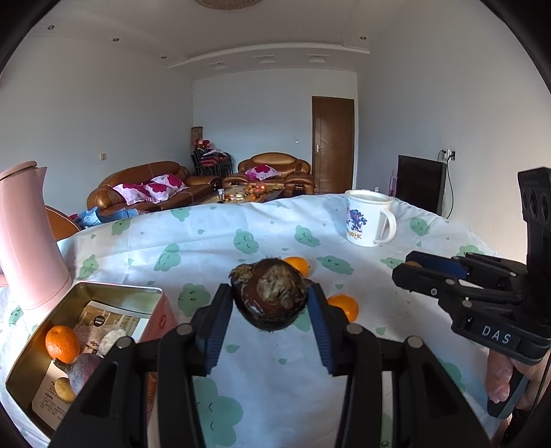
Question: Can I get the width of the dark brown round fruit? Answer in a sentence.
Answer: Width-wise, the dark brown round fruit comes in at 4.2 cm.

